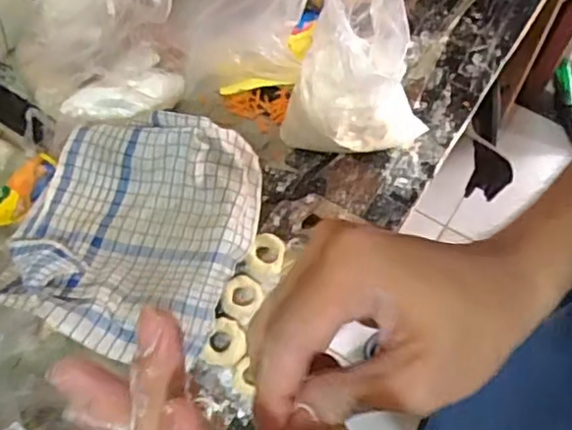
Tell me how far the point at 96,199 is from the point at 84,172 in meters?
0.030

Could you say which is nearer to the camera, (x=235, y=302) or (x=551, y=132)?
(x=235, y=302)

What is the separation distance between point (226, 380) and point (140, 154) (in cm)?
25.2

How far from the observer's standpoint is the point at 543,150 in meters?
1.501

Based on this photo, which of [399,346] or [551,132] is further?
[551,132]

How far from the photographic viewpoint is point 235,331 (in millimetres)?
680

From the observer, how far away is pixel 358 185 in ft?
2.481

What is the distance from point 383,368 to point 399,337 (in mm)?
13

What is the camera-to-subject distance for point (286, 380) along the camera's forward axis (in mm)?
232

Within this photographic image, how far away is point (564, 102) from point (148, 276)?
132.8cm

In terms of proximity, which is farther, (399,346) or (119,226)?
(119,226)

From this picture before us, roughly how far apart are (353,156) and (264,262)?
0.562 ft

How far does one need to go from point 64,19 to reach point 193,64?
15.3cm

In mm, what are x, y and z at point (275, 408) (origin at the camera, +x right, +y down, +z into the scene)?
(-4, 71, 234)

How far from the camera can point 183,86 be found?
0.807 meters

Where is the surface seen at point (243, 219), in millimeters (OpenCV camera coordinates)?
(-45, 5, 671)

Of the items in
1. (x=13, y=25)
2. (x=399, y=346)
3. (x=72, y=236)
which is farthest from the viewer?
(x=13, y=25)

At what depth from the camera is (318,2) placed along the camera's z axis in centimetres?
80.3

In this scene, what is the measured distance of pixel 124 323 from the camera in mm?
611

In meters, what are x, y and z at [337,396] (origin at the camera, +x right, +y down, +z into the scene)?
(0.020, 0.069, 0.242)

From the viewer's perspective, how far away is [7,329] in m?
0.645

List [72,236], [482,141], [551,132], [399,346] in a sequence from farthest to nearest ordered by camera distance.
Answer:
[551,132] → [482,141] → [72,236] → [399,346]

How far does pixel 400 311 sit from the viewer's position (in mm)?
237
